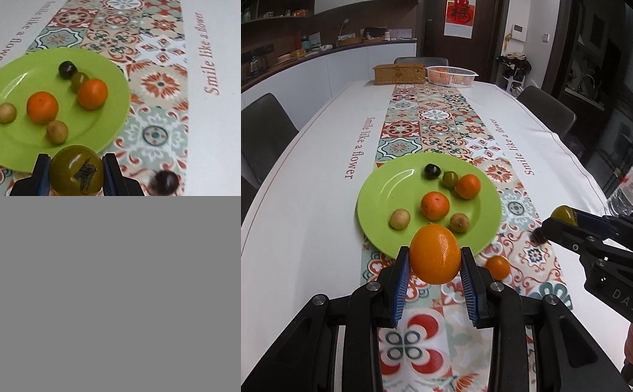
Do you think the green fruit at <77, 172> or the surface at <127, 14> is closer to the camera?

the green fruit at <77, 172>

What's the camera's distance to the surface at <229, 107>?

31.5 cm

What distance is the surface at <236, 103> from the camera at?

32.0 cm

